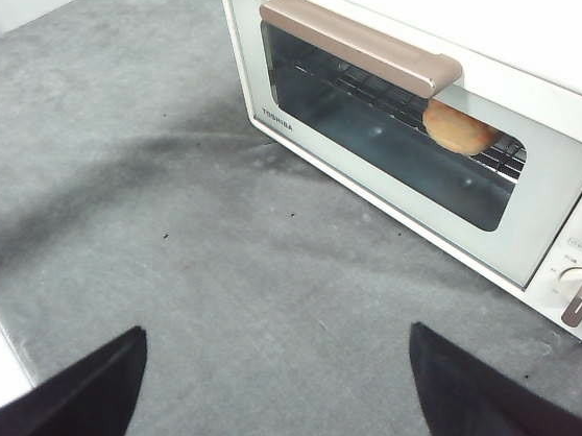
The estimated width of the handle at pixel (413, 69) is 2.4 centimetres.
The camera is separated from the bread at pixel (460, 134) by 31.2 centimetres.
